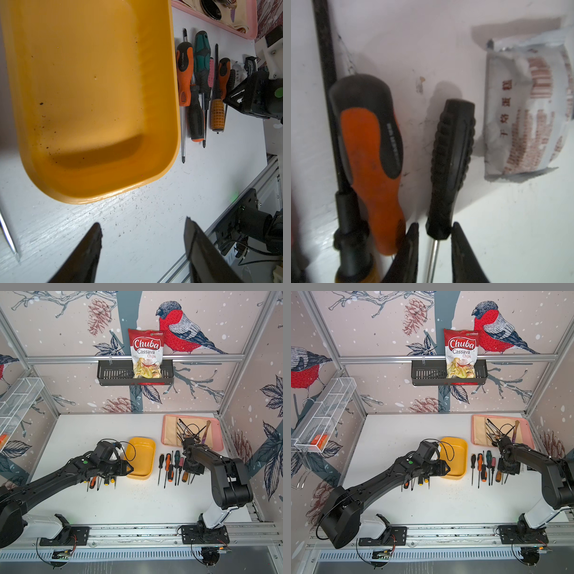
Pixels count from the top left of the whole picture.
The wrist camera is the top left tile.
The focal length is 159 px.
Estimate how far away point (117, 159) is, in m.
0.217
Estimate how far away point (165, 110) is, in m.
0.208
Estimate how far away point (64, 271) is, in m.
0.061
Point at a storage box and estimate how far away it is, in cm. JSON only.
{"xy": [90, 86], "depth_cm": 19.7}
